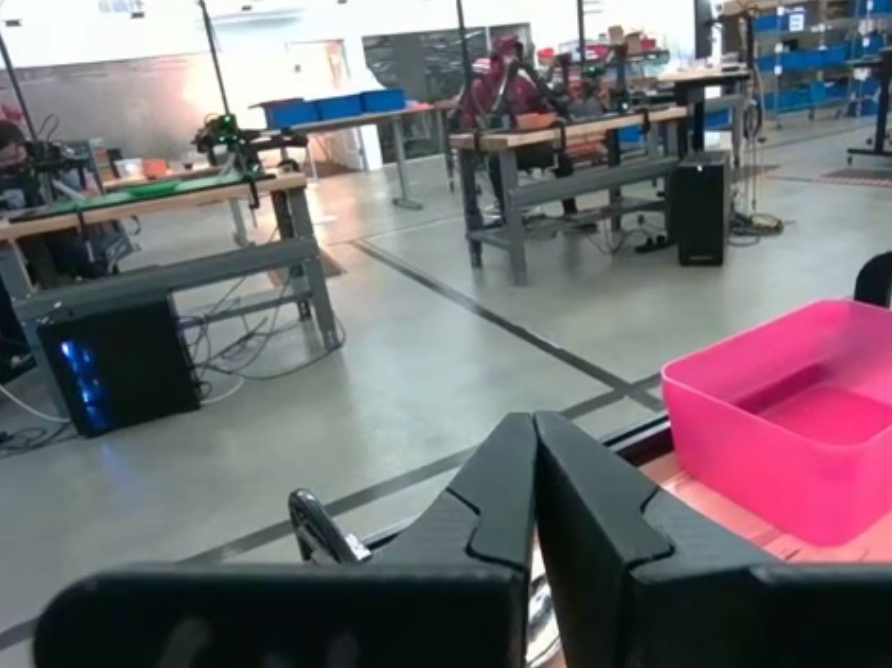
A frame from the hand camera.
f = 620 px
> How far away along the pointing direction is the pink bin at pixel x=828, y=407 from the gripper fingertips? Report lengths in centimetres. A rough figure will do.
About 30 cm along the axis.
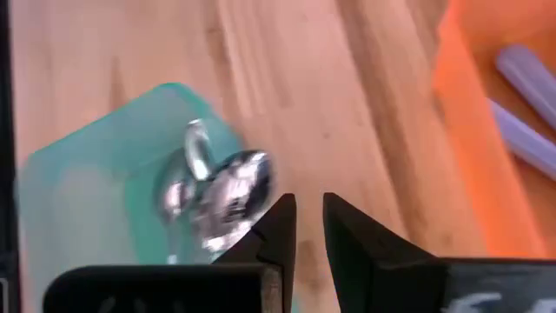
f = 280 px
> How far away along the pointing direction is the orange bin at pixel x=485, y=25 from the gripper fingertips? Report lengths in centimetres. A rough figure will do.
About 8 cm along the axis.
